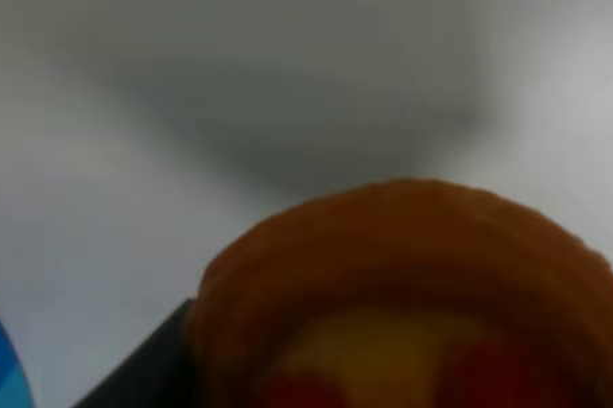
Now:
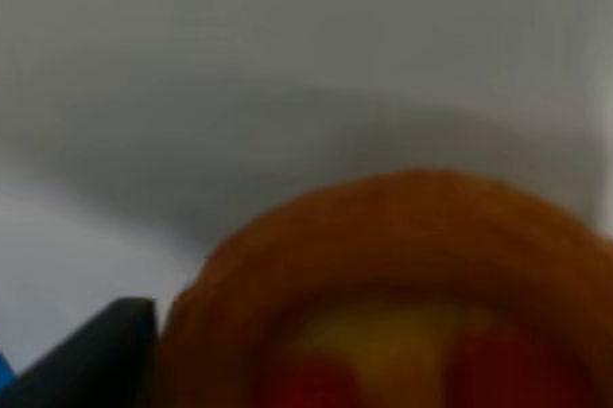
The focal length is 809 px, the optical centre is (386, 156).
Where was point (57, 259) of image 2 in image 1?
[40, 218]
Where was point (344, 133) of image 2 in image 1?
[283, 101]
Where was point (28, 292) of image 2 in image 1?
[16, 249]
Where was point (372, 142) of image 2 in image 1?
[307, 108]
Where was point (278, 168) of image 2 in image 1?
[228, 133]
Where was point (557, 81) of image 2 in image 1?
[459, 52]
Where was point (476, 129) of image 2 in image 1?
[394, 96]
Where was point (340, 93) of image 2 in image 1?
[277, 66]
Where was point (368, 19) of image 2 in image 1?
[298, 1]
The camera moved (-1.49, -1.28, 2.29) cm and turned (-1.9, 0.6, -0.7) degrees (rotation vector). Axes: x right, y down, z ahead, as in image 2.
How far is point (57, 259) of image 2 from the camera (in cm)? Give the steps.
Match in image 1: (40, 218)
Lens distortion: small
With the camera's turn undone = (40, 218) rotated by (1.9, -0.6, 0.7) degrees = (30, 187)
Parallax in y = 187 - 259 = -72 px
Pixels from centre = 187 - 156 = 31 px
Depth = (focal length * move down - pixels from centre * move ahead) / parallax = (809 * (-1.28) - 31 * 2.29) / (-72) = (-1035.52 - 70.99) / (-72) = -1106.51 / (-72) = 15.4 cm
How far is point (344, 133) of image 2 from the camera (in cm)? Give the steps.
Match in image 1: (283, 101)
Lens distortion: small
With the camera's turn undone = (283, 101) rotated by (1.9, -0.6, 0.7) degrees = (275, 73)
Parallax in x = 275 - 344 = -69 px
Pixels from centre = 275 - 386 = -111 px
Depth = (focal length * move right - pixels from centre * move ahead) / parallax = (809 * (-1.49) - (-111) * 2.29) / (-69) = (-1205.41 - (-254.19)) / (-69) = -951.22 / (-69) = 13.8 cm
